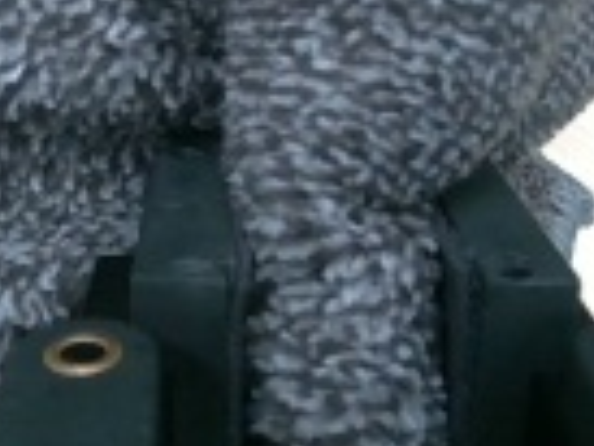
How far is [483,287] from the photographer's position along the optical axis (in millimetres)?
76

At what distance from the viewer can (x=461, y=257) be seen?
79mm

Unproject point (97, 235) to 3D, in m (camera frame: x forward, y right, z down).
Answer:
(0.089, -0.019, 0.001)

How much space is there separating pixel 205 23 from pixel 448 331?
0.117 ft

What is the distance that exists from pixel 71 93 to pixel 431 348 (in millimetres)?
39

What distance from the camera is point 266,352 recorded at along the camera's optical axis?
0.080 meters

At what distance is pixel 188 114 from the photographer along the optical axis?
91 millimetres

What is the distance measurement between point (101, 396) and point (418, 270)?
30 millimetres

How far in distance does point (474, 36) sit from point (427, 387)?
0.030m

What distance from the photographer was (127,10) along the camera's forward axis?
8.7 cm

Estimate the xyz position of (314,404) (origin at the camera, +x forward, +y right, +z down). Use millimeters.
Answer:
(78, 1, 15)

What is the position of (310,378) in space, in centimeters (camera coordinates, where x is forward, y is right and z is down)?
(7.9, 0.1, 1.3)

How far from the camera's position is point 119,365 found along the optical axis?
0.069m

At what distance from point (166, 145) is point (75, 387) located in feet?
0.108

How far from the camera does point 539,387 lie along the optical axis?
7.7 centimetres

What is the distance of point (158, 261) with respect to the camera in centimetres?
7.6

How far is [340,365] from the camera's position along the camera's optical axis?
0.257ft

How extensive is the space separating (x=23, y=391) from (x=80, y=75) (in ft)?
0.105
